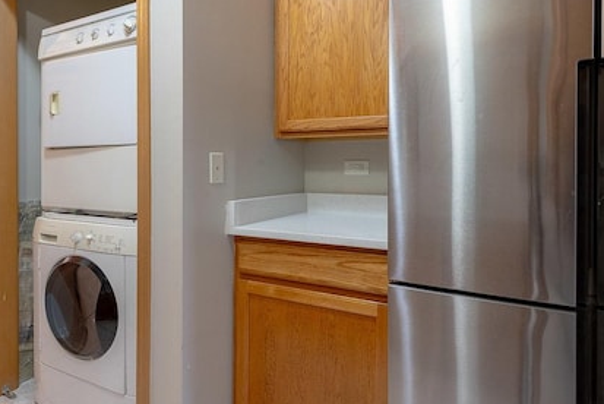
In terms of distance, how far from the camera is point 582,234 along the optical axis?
95 cm

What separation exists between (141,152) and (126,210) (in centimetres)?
31

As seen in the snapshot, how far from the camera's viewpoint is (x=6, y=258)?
1.97 meters

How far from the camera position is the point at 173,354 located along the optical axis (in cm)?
144

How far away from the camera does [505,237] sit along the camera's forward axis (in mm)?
1017

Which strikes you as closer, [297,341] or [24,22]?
[297,341]

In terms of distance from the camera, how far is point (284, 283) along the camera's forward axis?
1.54 meters

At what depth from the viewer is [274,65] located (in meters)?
1.86

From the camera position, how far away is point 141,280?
147 cm

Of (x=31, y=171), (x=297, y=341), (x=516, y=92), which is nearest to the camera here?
(x=516, y=92)

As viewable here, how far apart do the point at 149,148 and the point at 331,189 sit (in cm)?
96

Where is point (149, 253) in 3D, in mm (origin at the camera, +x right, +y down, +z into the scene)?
(-538, 180, 1451)

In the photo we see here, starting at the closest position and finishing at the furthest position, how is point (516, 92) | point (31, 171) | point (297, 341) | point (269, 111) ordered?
point (516, 92) → point (297, 341) → point (269, 111) → point (31, 171)

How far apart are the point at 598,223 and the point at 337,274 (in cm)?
75

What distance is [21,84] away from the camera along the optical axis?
212cm

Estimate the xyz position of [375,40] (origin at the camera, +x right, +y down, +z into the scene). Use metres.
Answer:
(0.29, -0.65, 1.64)

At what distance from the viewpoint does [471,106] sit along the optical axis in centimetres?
103

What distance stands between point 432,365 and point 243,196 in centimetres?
92

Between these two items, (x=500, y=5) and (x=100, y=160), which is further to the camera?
(x=100, y=160)

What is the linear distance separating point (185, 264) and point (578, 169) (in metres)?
1.14

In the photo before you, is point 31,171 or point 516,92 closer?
point 516,92

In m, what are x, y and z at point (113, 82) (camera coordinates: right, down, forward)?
(-0.75, -0.47, 1.60)

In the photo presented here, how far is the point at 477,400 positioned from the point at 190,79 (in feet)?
4.10
